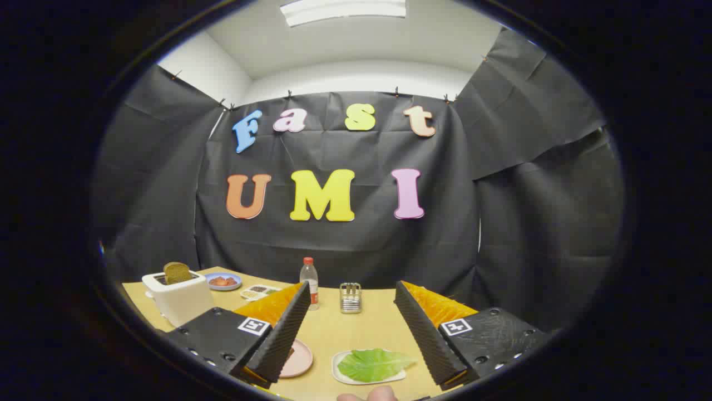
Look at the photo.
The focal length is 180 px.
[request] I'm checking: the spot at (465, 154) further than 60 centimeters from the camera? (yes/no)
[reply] Yes.
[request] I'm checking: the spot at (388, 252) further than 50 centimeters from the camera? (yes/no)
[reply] Yes.
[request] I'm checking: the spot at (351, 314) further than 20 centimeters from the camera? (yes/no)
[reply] Yes.
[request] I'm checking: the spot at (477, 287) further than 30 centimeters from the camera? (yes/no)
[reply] Yes.
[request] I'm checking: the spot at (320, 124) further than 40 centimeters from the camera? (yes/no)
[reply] Yes.
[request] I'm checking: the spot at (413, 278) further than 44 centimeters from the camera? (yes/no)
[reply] Yes.
